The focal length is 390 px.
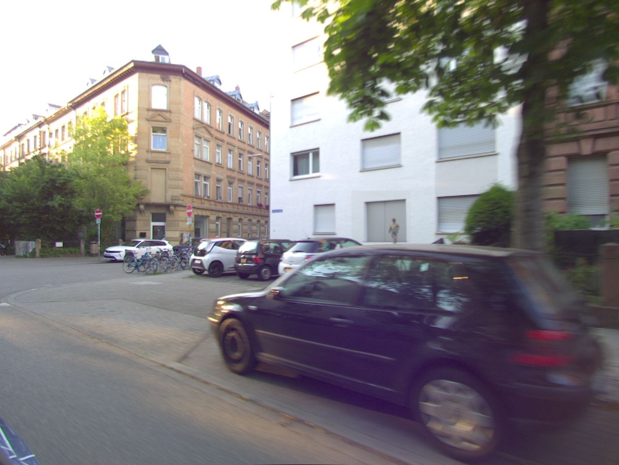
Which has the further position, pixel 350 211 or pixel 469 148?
pixel 350 211

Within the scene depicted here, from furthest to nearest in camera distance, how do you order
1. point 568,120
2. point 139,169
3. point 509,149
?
point 139,169
point 509,149
point 568,120

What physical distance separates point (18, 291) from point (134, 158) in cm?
2246

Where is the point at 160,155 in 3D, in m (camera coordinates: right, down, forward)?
(-12.31, -6.19, 31.57)

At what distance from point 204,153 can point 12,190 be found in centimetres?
1537

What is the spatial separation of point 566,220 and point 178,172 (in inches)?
1103

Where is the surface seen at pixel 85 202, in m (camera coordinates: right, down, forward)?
(-16.29, -2.14, 27.72)

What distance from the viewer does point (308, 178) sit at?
19381mm

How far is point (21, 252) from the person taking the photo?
26171mm

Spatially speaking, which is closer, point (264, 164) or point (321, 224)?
point (321, 224)

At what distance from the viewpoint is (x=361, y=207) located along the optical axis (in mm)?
17408

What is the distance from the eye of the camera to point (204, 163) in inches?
1386

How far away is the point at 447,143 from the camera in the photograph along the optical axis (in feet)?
49.1

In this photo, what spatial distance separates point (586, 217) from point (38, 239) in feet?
101

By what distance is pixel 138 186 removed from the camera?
28911 millimetres

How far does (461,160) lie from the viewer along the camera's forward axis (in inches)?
573

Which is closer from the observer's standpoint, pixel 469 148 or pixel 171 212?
pixel 469 148

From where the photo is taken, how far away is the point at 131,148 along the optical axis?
31.8 meters

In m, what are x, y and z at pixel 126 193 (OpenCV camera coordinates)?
(-13.13, -2.68, 27.42)

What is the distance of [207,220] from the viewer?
36.2 meters

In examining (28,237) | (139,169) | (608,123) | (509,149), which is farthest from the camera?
(139,169)

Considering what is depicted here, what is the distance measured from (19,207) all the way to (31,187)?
3.01 m

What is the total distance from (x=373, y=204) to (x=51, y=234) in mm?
23340
